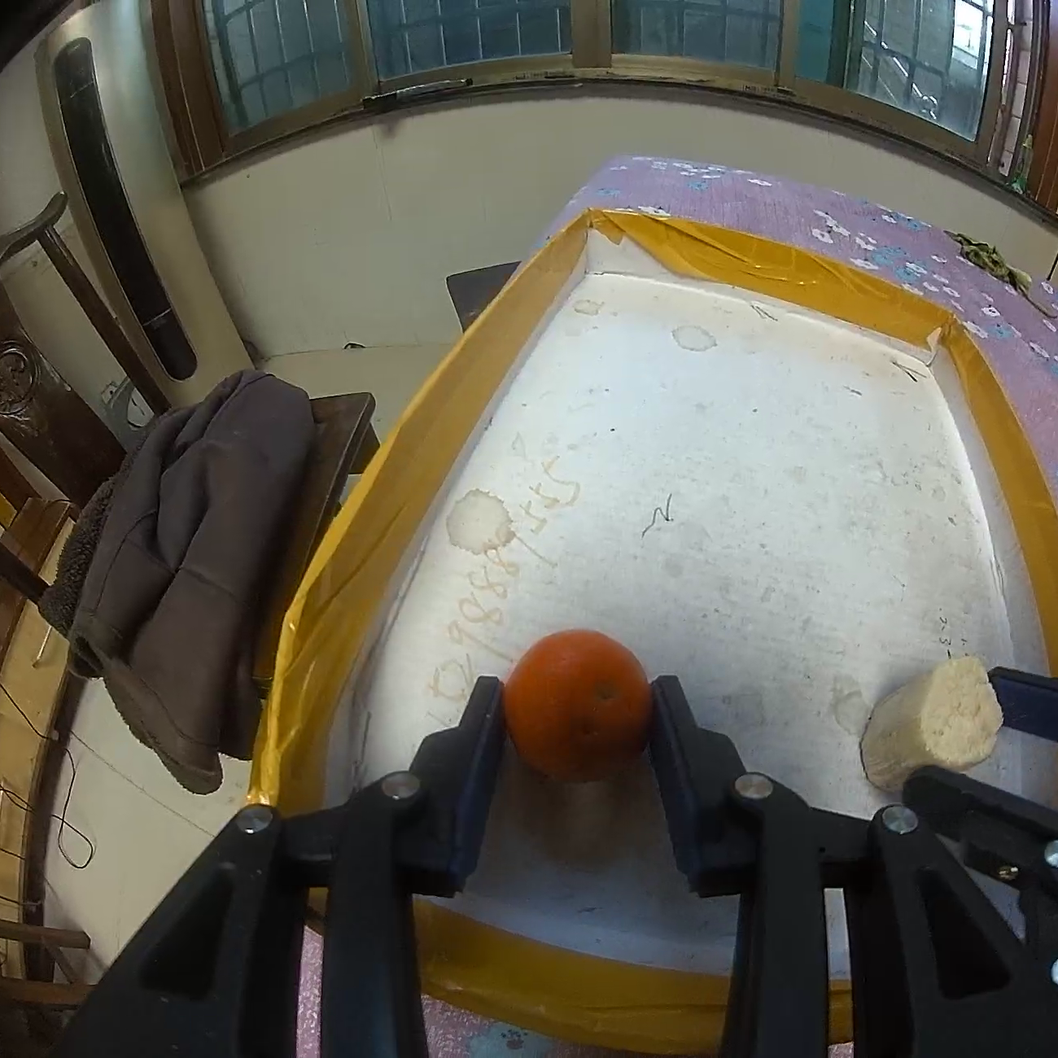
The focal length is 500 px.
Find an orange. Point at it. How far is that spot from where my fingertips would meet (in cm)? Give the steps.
Where the fingertips would meet: pixel (572, 691), depth ~ 13.1 cm
Orange: pixel (574, 699), depth ~ 9.9 cm
Forward = object depth - fingertip depth = 9.9 - 13.1 = -3.2 cm
Right of the fingertips ~ 0.1 cm
Down from the fingertips ~ -0.7 cm
Distance = sqrt(forward**2 + right**2 + down**2) = sqrt((-3.2)**2 + 0.1**2 + (-0.7)**2) = 3.3 cm
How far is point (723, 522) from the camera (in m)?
0.162
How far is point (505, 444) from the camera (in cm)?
17.7
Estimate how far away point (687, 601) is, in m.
0.146
